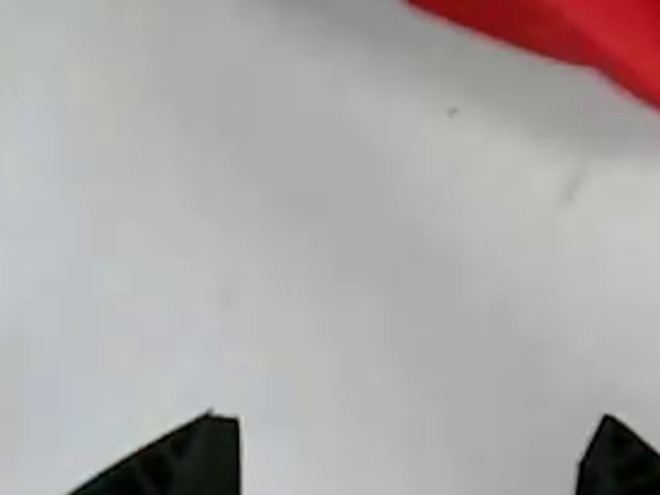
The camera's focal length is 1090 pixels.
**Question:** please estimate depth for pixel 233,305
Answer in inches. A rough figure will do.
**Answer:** 10 in

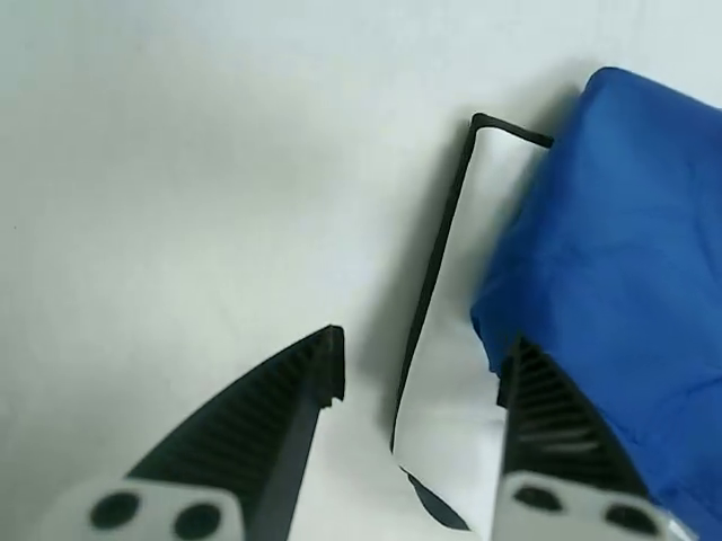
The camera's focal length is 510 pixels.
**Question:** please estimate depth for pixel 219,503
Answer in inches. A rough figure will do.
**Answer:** 3 in

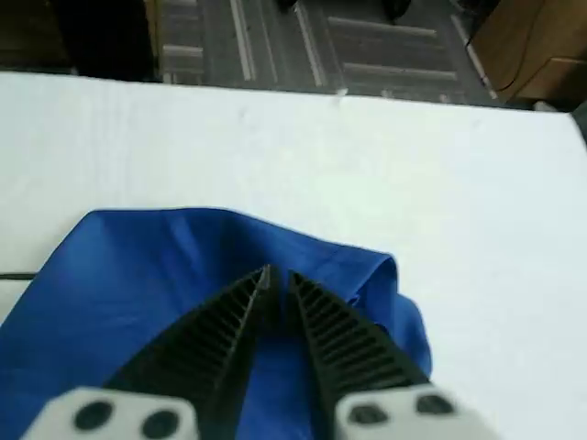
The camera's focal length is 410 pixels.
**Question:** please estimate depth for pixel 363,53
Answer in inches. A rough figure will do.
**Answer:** 56 in

